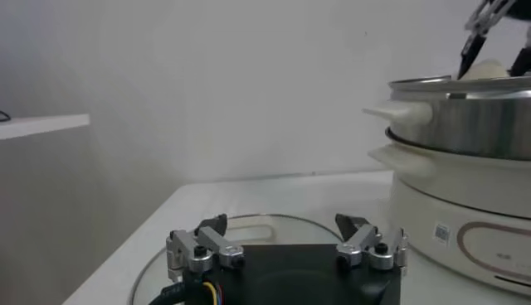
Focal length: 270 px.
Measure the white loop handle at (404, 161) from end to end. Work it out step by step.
Real span ≈ 8.5 cm
Endpoints: (373, 150), (435, 173)
Span in the image = √((435 − 373)² + (173 − 150)²) = 66 px
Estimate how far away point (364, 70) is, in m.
0.63
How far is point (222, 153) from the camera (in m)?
0.70
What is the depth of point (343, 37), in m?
0.61
